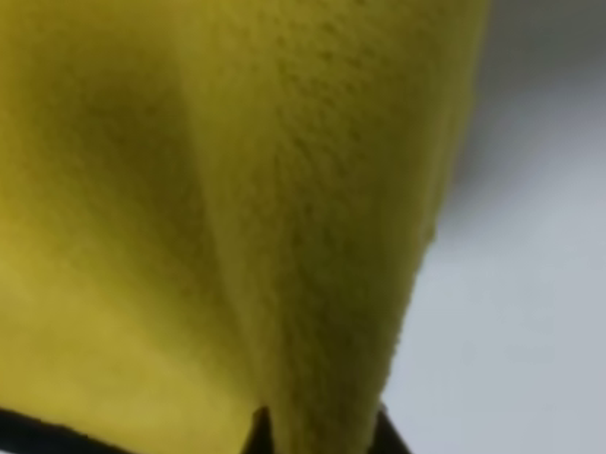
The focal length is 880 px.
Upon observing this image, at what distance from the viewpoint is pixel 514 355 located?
19.7cm

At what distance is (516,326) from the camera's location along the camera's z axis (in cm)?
19.5

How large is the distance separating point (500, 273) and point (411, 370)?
30 millimetres

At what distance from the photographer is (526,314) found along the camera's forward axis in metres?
0.194

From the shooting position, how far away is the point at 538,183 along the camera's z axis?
0.186 m

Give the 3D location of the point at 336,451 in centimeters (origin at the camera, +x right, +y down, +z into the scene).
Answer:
(0.4, 2.6, 10.0)

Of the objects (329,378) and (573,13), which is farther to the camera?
(573,13)

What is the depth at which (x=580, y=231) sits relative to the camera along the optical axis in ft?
0.618

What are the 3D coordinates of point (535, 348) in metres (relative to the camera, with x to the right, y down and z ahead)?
(0.051, 0.027, 0.196)

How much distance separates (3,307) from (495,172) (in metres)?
0.102

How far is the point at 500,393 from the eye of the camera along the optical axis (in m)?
0.199

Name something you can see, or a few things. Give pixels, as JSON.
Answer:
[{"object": "cloth", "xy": [101, 167]}]

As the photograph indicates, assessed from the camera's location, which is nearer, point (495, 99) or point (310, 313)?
point (310, 313)

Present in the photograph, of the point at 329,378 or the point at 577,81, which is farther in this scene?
the point at 577,81

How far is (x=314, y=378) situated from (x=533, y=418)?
4.45 inches

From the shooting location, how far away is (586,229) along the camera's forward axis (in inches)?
7.40

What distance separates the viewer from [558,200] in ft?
0.613
